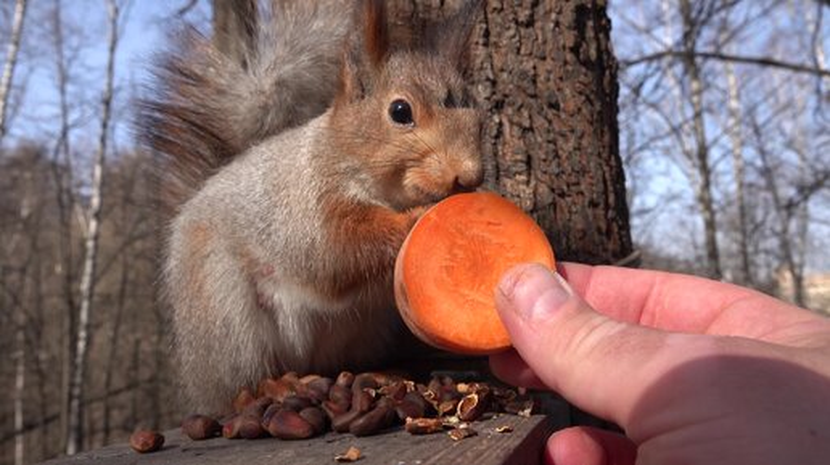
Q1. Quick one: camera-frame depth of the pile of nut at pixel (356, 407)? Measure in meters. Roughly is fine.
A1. 0.29 m, roughly.

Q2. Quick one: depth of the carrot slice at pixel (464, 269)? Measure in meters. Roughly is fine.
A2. 0.30 m, roughly.

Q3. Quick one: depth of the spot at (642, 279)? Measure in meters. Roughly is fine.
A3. 0.33 m, roughly.

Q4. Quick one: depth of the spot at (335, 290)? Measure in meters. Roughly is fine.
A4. 0.36 m, roughly.

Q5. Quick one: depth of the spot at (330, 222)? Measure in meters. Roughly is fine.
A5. 0.36 m, roughly.

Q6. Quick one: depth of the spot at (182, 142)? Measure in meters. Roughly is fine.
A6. 0.42 m, roughly.

